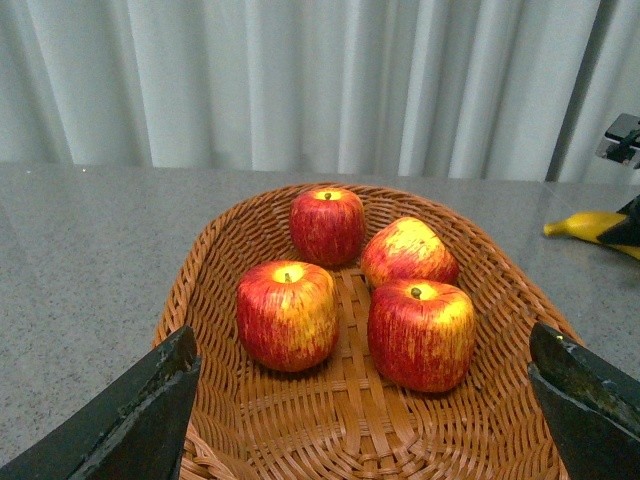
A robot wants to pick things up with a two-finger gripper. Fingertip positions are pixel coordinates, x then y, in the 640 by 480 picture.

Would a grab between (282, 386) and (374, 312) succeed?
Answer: No

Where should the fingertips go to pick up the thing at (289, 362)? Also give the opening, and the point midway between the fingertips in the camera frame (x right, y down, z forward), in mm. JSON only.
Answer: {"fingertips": [[219, 319], [353, 313]], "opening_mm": 87, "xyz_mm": [-21, 46, 261]}

